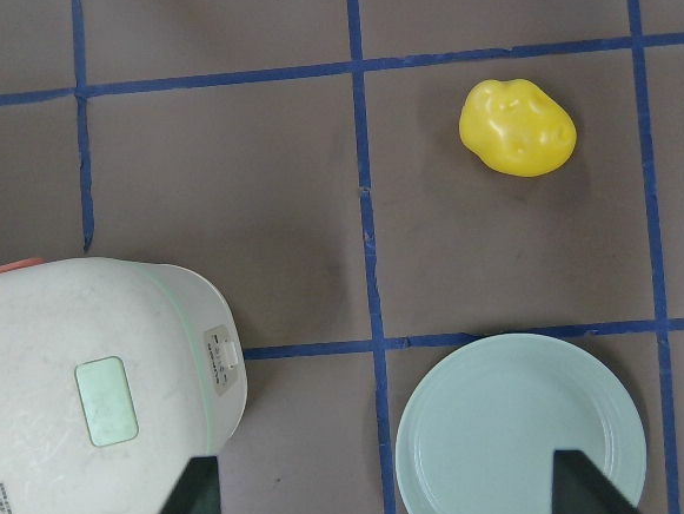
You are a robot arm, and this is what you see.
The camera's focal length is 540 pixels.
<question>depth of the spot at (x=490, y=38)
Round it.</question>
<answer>47 centimeters.</answer>
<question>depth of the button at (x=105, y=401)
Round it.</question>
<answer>29 centimeters.</answer>
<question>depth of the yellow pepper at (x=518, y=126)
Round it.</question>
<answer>42 centimeters.</answer>
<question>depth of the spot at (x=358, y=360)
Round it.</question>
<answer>47 centimeters.</answer>
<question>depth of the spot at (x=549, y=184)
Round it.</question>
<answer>46 centimeters.</answer>
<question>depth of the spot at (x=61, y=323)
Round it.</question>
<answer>29 centimeters.</answer>
